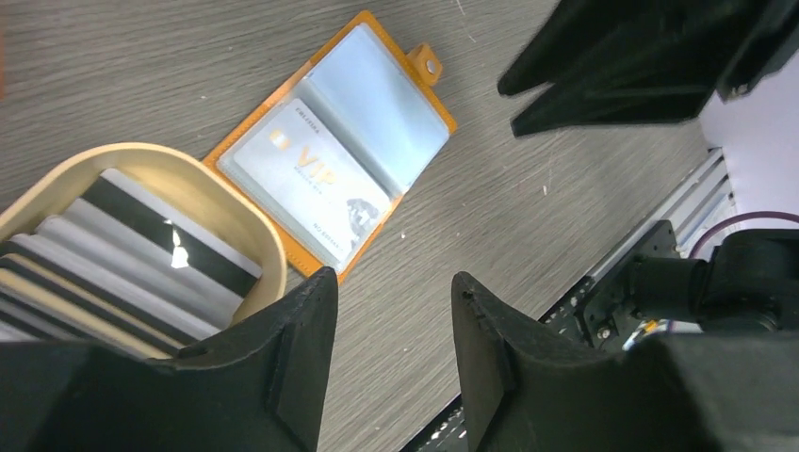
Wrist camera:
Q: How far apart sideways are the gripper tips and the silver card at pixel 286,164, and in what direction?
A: 6.1 centimetres left
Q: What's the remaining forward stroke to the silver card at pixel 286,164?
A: 9.3 centimetres
